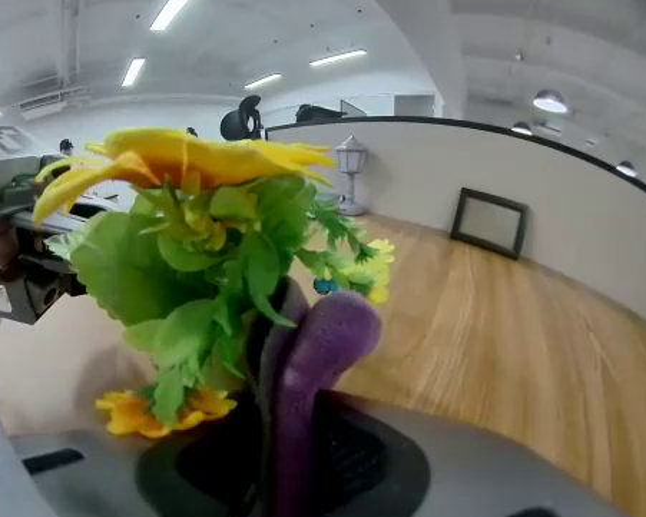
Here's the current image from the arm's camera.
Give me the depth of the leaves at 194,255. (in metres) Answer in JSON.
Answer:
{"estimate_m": 0.079}
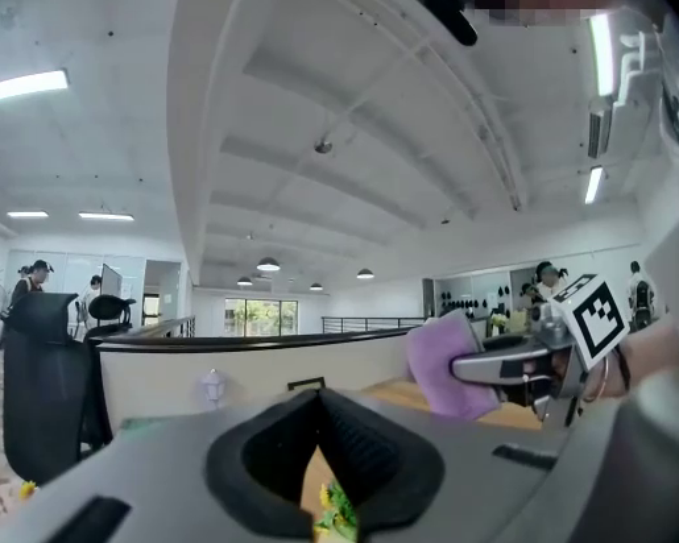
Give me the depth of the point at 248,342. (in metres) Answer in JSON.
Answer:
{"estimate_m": 0.608}
